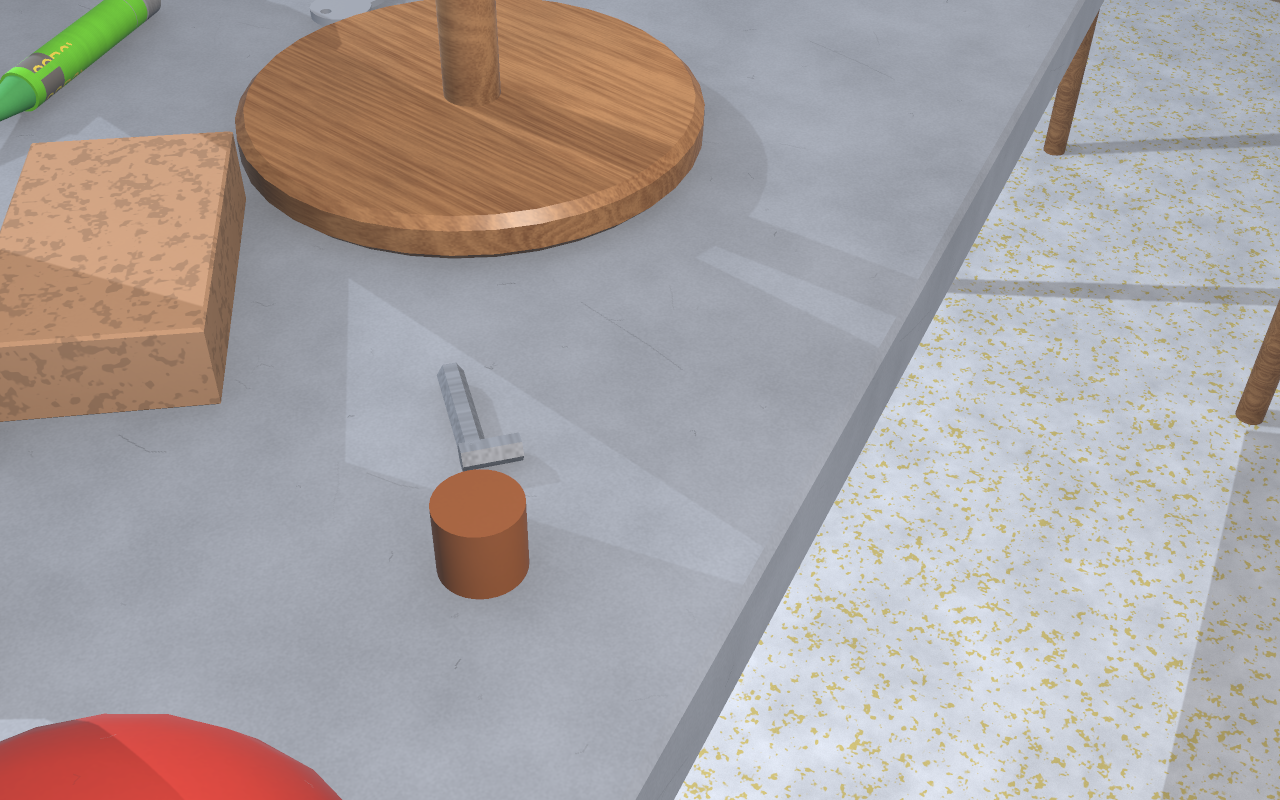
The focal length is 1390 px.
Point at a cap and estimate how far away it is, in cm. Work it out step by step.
Pixel: (480, 533)
Opposite edges: (475, 470), (482, 598)
Size in pixels = sqrt((482 - 475)^2 + (598 - 470)^2) = 128 px
Physical size ≈ 2.7 cm
Distance = focal length * physical size / size in pixels = 1390 * 2.7 / 128 = 29.3 cm
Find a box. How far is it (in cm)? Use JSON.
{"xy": [119, 275], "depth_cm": 33.8}
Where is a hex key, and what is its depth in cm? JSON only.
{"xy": [470, 425], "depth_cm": 32.5}
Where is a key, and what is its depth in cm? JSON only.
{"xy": [339, 9], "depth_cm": 49.7}
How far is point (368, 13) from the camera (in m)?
0.47
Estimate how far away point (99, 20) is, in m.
0.47
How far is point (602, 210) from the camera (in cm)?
38.9
